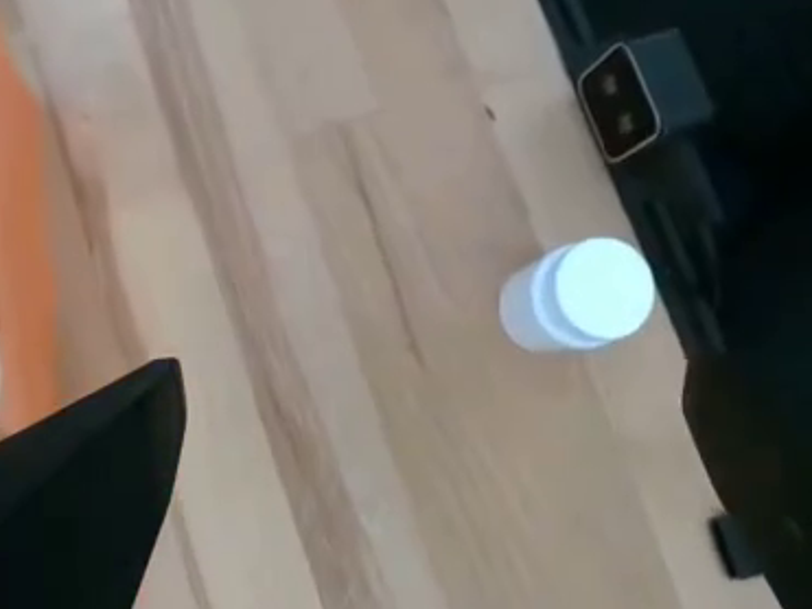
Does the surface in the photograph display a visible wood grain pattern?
Yes, the surface displays a visible wood grain pattern.
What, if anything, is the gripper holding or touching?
Nothing that can be seen.
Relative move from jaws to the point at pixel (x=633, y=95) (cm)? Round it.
right: 10 cm, then up: 2 cm, then forward: 19 cm
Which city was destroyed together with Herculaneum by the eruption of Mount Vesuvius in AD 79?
Pompeii
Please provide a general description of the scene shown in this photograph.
The photograph shows a light wooden surface with visible grain, on which a small white cylindrical container with a lid is lying or standing. Dark equipment occupies the right side, and a blurred orange object appears along the left edge. A dark, tapered shape enters the view from the lower left corner.
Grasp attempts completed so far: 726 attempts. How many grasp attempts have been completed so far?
A total of 726 grasp attempts have been completed so far.
